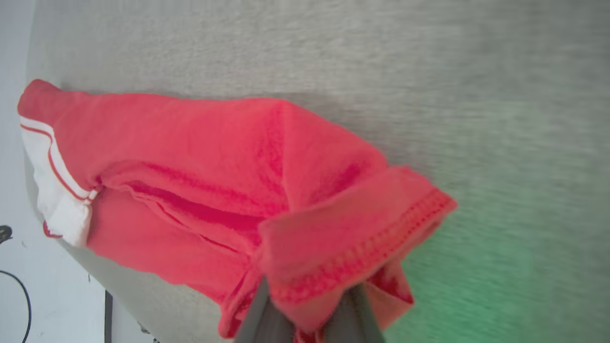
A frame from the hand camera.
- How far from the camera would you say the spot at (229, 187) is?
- 0.134 meters or so.
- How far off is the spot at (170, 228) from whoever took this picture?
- Roughly 0.168 meters.
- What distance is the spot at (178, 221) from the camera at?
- Estimated at 0.156 meters.
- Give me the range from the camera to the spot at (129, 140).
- 0.167 meters from the camera.
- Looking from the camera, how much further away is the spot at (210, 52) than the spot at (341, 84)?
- Roughly 0.039 meters farther from the camera.
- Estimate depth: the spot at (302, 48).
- Around 0.116 meters.
